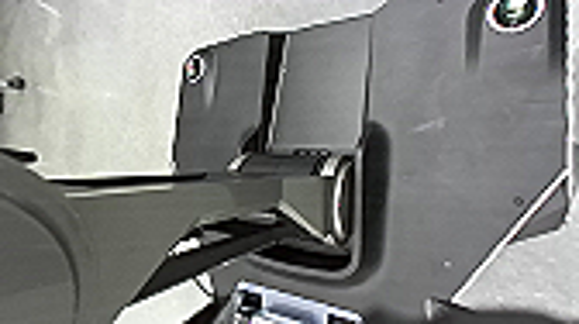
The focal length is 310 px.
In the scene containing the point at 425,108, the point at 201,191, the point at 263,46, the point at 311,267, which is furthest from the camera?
the point at 263,46

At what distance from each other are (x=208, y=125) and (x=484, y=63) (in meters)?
0.47

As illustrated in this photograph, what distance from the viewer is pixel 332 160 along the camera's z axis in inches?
15.51

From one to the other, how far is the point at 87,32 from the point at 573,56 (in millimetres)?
1605

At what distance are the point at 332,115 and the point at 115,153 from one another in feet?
3.49

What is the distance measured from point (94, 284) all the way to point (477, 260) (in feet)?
1.26

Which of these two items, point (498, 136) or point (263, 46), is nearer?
point (498, 136)

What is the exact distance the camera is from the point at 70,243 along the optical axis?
0.14 m

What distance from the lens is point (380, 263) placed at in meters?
0.41

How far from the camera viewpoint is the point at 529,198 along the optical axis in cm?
34.5

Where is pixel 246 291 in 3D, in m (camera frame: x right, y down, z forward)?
(-0.073, 0.223, 0.537)

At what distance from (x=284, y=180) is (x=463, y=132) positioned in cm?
23.6

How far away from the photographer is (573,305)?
0.55m

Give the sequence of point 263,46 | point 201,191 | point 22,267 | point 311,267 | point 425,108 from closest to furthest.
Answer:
point 22,267 < point 201,191 < point 425,108 < point 311,267 < point 263,46

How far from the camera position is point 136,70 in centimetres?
117.9

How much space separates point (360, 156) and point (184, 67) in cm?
44.6

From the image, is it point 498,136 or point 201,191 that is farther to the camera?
point 498,136

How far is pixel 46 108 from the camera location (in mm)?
1532

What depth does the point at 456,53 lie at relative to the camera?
0.40 metres

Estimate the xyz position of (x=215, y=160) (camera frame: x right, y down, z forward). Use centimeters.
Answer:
(-14.2, -0.3, 60.2)

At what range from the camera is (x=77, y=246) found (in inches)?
5.69

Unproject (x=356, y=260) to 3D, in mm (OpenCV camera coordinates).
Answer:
(90, 131, 413)

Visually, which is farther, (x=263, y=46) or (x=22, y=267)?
(x=263, y=46)
